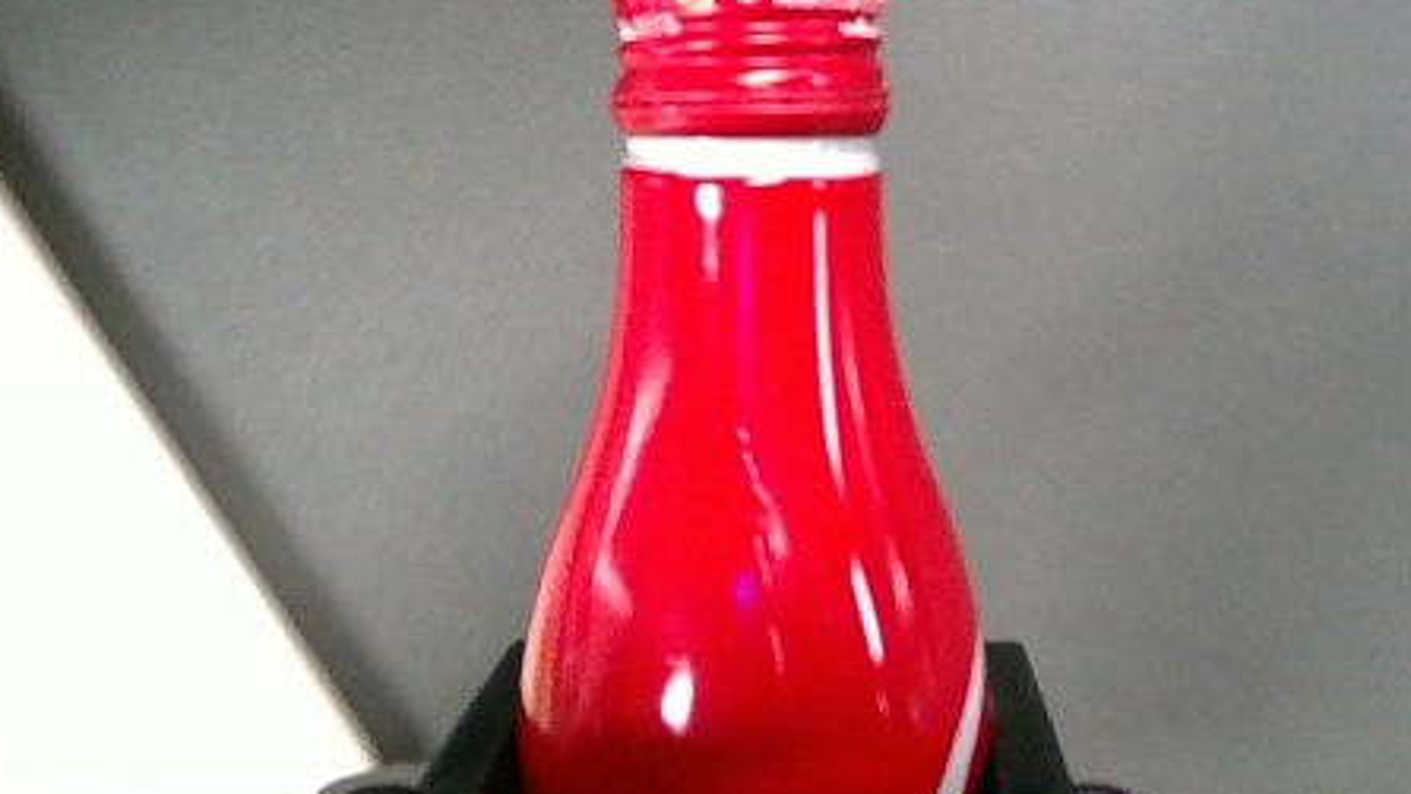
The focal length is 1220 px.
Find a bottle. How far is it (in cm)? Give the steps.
Pixel: (754, 722)
Edges: (567, 496), (941, 496)
Apparent size = 941 − 567 = 374 px
True size ≈ 3.8 cm
Distance = focal length × true size ÷ apparent size = 1220 × 3.8 ÷ 374 = 12.4 cm
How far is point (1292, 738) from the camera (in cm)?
31.3
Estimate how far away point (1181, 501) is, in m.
0.307
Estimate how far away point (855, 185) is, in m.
0.119
